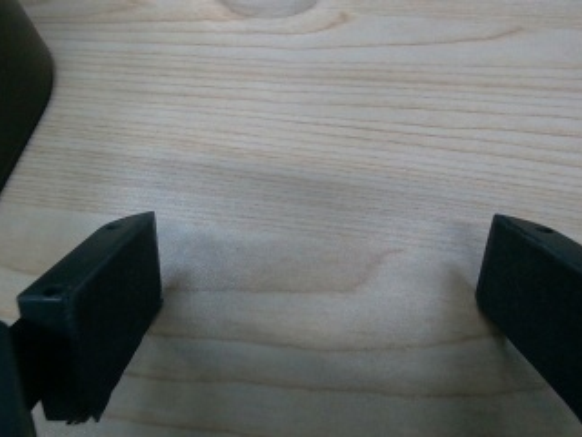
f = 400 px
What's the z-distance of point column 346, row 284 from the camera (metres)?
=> Maybe 0.102 meters.
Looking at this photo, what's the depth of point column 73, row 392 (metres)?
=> Point column 73, row 392 sits about 0.062 meters away.
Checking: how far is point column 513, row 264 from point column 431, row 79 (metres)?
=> About 0.080 meters.
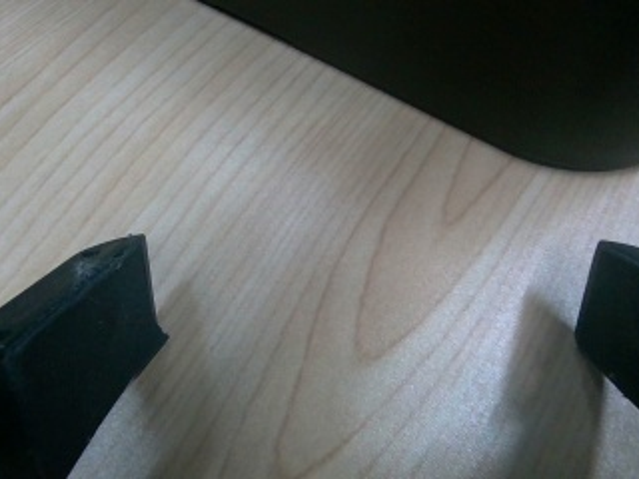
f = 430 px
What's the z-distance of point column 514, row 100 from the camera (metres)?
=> Maybe 0.099 meters.
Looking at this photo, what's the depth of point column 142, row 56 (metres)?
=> Point column 142, row 56 sits about 0.131 meters away.
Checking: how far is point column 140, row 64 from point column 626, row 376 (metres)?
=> About 0.142 meters.
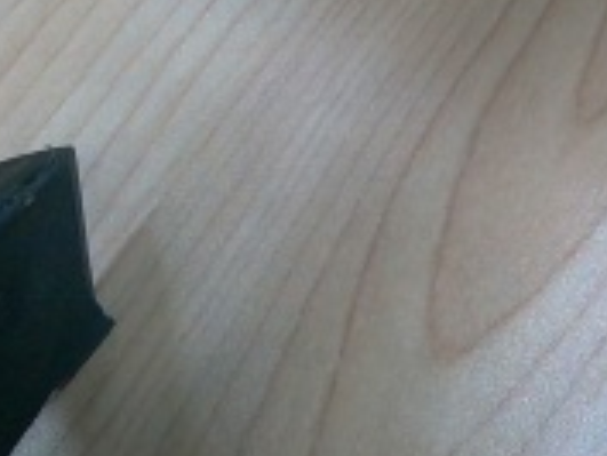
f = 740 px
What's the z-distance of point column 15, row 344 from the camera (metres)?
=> Maybe 0.076 meters.
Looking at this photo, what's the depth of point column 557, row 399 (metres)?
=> Point column 557, row 399 sits about 0.091 meters away.
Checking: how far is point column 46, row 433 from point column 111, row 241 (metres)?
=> About 0.025 meters.
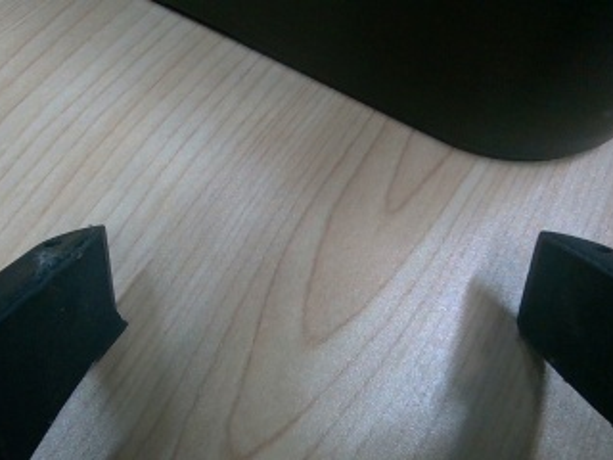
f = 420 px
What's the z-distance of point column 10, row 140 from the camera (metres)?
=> Maybe 0.110 meters.
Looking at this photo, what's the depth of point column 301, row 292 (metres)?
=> Point column 301, row 292 sits about 0.098 meters away.
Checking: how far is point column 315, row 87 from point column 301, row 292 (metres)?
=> About 0.063 meters.
